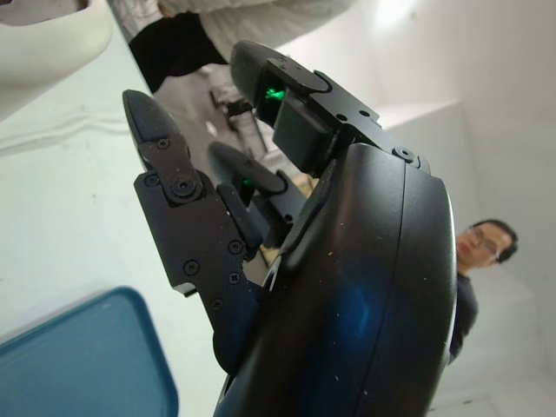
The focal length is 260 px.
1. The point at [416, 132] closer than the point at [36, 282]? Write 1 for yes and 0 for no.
0
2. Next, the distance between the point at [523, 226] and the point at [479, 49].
~164 cm
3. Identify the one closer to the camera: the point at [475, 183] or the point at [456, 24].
The point at [456, 24]
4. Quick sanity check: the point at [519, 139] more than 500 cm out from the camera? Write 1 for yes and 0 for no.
0
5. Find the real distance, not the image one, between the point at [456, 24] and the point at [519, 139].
~110 cm
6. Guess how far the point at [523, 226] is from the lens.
~238 cm
